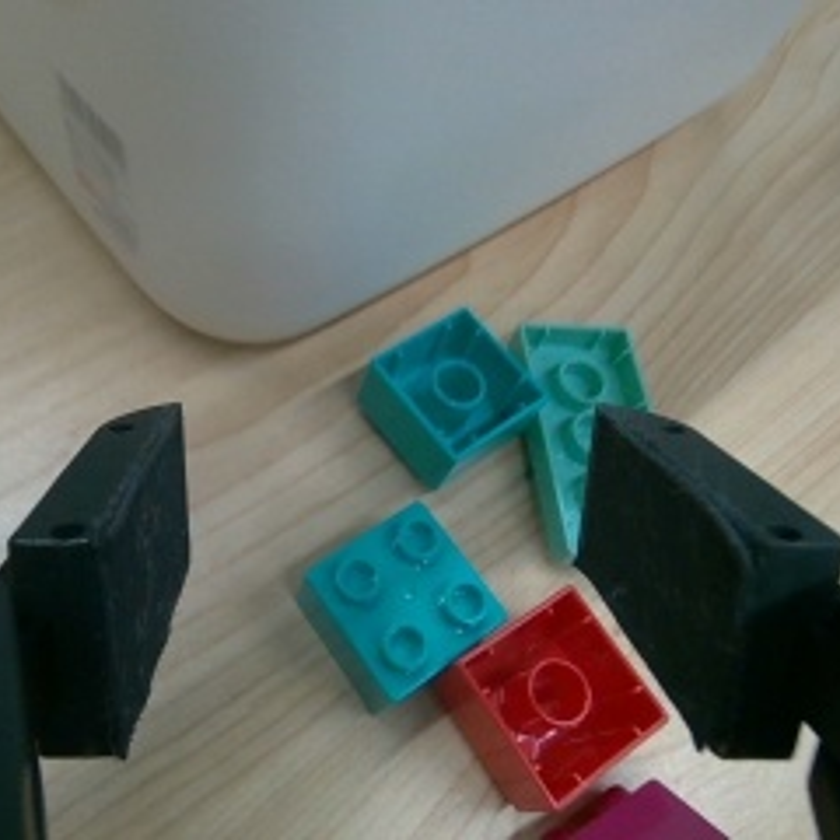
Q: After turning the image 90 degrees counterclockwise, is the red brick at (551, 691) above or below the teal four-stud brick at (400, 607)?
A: above
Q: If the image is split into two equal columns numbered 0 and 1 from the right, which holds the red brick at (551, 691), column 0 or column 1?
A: column 0
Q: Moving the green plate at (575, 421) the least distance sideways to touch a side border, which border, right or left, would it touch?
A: right
